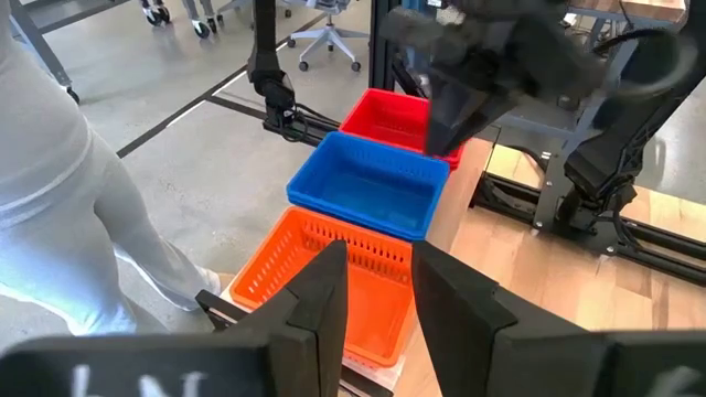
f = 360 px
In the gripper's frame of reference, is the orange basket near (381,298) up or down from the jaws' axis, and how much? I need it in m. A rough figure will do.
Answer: 0.16m down
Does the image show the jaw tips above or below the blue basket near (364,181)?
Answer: Below
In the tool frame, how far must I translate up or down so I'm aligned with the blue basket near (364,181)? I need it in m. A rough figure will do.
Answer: 0.09m down
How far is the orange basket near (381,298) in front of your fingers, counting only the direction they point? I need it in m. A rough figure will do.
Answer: Approximately 0.20m
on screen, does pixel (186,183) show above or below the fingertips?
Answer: Above
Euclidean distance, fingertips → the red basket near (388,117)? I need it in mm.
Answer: Approximately 434mm
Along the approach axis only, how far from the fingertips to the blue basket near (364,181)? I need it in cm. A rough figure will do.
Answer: Approximately 34cm
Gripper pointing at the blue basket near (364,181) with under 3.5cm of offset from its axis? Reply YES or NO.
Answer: NO
